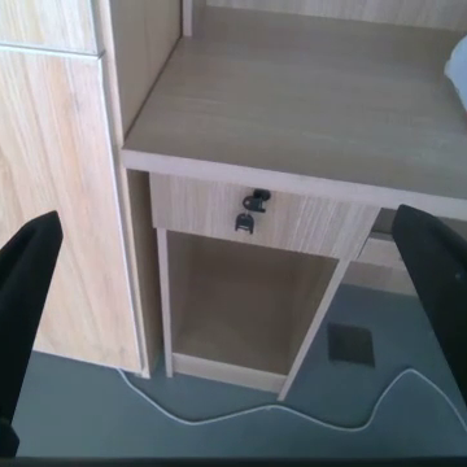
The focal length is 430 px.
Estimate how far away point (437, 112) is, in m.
0.56
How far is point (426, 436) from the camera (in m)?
0.96
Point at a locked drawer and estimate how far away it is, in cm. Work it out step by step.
Position in the image: (305, 225)
Endpoints: (152, 200), (367, 234)
Size in the image = sqrt((367 - 152)^2 + (234 - 200)^2) = 218 px
True size: about 27.9 cm
Distance from the camera = focal length * true size / size in the image = 430 * 27.9 / 218 = 55.0 cm
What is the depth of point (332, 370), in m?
1.05
